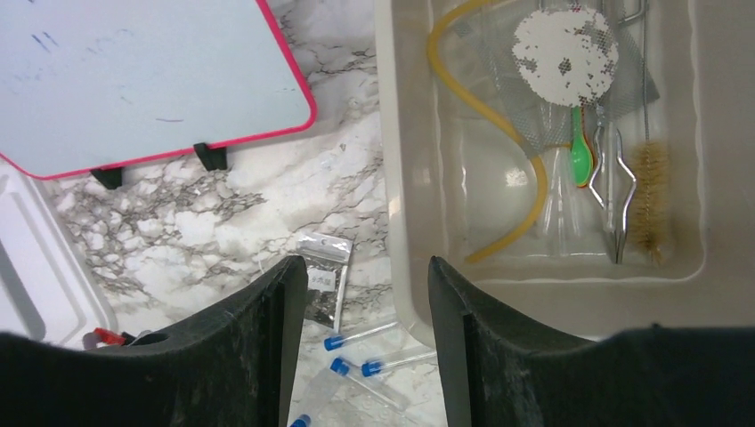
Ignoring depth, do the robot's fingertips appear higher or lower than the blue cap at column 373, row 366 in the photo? In the photo, the robot's fingertips appear higher than the blue cap at column 373, row 366.
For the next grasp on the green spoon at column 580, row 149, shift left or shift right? Easy: right.
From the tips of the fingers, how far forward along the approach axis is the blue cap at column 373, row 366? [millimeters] 48 millimeters.
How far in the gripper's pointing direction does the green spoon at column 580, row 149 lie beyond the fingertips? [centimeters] 15.9 centimeters along the approach axis.
